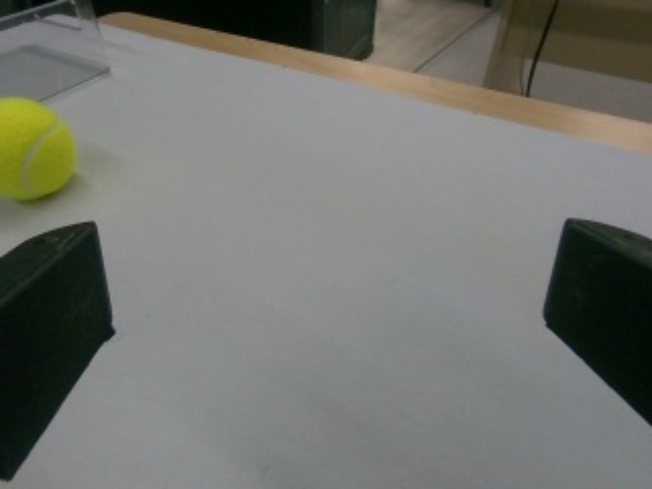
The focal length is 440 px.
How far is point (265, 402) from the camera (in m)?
0.196
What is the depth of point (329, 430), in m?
0.185
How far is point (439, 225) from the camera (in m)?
0.276
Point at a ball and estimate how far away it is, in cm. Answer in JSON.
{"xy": [21, 149], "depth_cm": 27.3}
